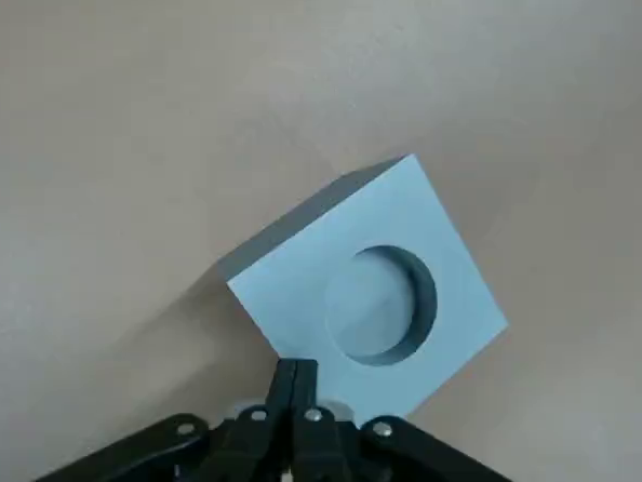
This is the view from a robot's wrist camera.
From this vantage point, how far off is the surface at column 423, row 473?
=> Its depth is about 88 mm.
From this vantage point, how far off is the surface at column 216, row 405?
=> Its depth is about 233 mm.
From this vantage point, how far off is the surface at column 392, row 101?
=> Its depth is about 254 mm.
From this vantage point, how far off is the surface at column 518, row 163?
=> Its depth is about 280 mm.
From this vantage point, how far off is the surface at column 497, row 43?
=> Its depth is about 271 mm.
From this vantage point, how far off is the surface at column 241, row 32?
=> Its depth is about 227 mm.
